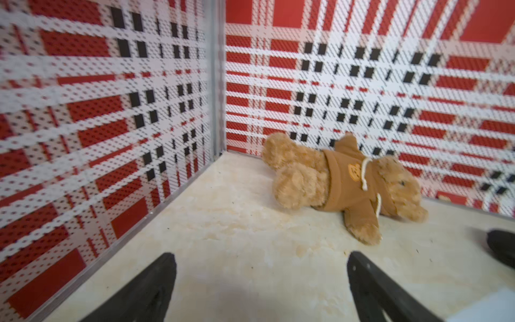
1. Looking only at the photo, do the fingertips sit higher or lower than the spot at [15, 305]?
higher
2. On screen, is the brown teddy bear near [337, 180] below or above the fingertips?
above
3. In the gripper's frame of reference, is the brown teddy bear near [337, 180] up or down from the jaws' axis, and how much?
down by 3.4 in
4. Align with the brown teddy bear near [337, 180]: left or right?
right
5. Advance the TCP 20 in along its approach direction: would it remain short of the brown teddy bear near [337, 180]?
no
